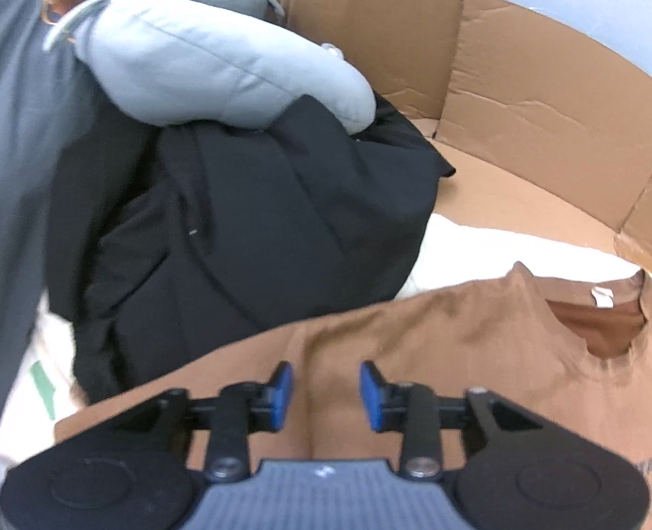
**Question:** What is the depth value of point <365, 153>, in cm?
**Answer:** 19.1 cm

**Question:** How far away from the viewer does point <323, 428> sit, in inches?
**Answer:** 6.6 in

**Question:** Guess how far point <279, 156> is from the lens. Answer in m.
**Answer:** 0.178 m

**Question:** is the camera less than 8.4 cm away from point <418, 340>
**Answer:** no

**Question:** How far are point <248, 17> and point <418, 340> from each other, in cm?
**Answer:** 23.1 cm

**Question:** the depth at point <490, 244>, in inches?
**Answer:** 10.1 in

